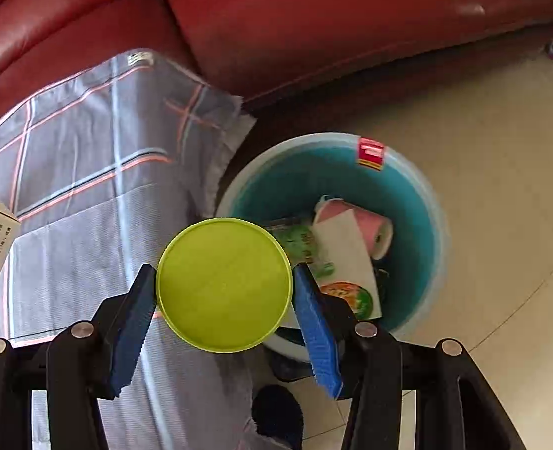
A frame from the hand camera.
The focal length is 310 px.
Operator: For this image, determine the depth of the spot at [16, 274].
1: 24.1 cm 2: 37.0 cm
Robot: 1
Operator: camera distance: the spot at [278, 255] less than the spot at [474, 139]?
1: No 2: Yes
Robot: 2
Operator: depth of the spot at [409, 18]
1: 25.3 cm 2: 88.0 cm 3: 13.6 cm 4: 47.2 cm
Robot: 4
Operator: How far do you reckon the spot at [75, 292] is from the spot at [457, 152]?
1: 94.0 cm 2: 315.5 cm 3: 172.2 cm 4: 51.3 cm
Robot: 1
